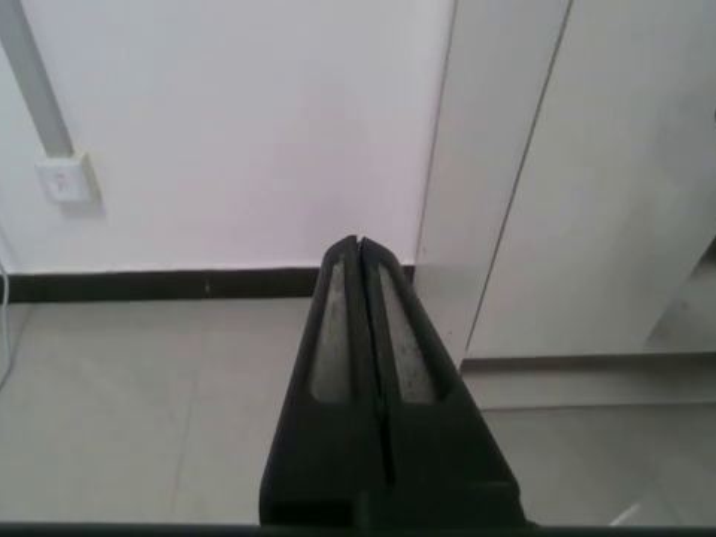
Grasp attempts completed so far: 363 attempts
From where this photo was taken, how far away is the cabinet located at x=545, y=179 in cm? Reply in plain English.
Answer: About 44.4 cm from the camera.
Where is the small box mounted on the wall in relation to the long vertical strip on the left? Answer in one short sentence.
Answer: The small box is at the lower end of the vertical strip.
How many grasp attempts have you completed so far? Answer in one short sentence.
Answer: I have completed 363 grasp attempts so far.
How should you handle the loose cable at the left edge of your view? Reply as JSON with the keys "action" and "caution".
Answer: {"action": "grip it gently and move it slowly", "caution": "do not yank or sharply bend it"}
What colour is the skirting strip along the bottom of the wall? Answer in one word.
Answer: Black
Can you estimate how far the surface at x=387, y=139 is from the cabinet located at x=545, y=179 in cm? Reply in plain English.
Answer: Looks like 26.6 cm.
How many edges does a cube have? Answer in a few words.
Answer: Twelve edges
